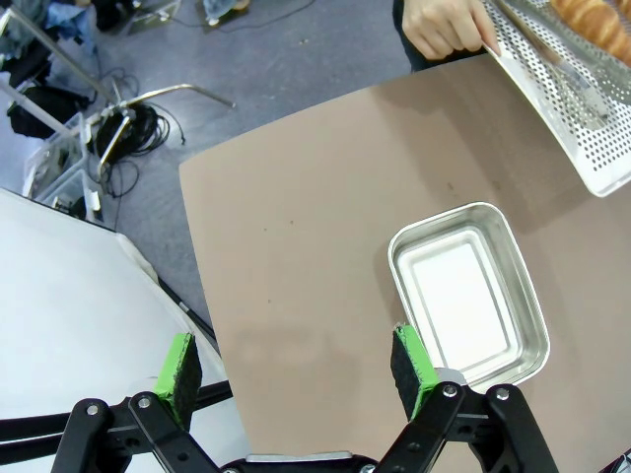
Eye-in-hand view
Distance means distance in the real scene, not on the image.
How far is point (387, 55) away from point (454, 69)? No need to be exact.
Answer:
About 118 centimetres.
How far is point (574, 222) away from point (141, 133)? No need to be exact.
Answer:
About 176 centimetres.
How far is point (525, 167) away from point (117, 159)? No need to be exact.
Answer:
About 177 centimetres.
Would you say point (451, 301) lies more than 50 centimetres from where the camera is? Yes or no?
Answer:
No.
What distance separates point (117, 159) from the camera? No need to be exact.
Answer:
About 160 centimetres.
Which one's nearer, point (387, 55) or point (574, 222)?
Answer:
Point (574, 222).
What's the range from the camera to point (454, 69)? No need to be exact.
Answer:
About 42 centimetres.
